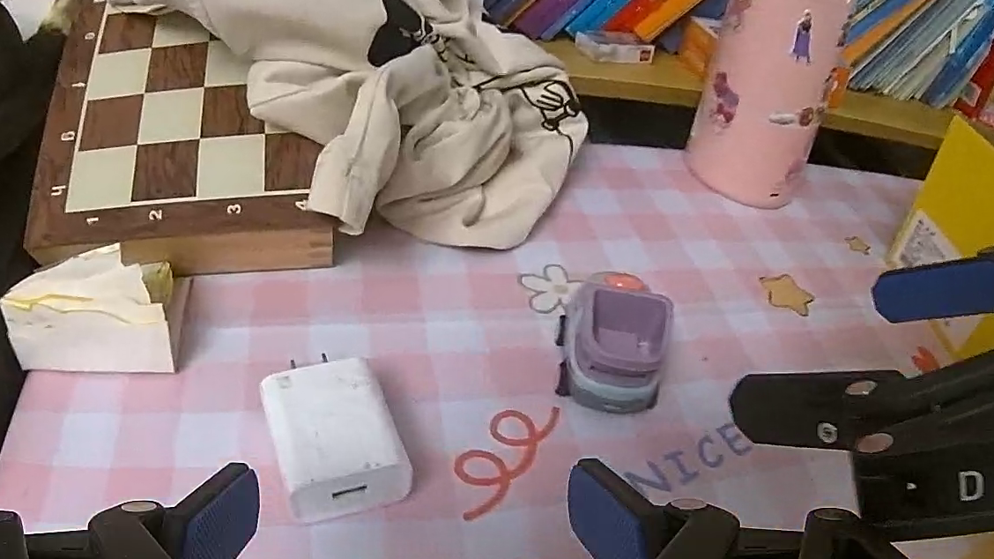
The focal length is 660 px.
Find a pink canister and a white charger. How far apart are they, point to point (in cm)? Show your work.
Pink canister: at (767, 77), depth ≈ 34.6 cm
White charger: at (336, 447), depth ≈ 22.0 cm
Difference across the image ≈ 31.1 cm
Depth difference = 34.6 − 22.0 = 12.6 cm
Distance = √(difference across the image² + depth difference²) = √(31.1² + 12.6²) = 33.6 cm
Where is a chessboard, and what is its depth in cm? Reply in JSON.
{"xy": [151, 130], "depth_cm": 29.0}
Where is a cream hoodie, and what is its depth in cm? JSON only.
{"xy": [380, 59], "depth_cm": 29.8}
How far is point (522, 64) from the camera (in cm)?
35.9
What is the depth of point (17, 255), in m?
0.269
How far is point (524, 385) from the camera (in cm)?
28.0
